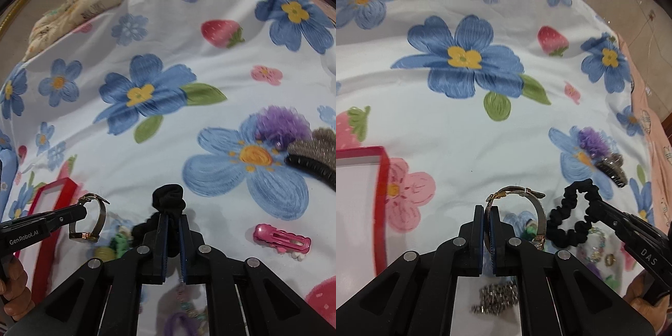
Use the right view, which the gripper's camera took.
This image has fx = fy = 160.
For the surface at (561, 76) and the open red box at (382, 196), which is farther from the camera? It's the surface at (561, 76).
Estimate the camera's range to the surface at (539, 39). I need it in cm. It's about 34 cm away.
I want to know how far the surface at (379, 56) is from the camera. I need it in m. Somewhere near 0.18 m.
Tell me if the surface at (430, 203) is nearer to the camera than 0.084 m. Nope
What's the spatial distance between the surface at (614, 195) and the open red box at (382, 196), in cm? Estimated: 36 cm.
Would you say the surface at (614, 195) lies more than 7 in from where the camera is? Yep
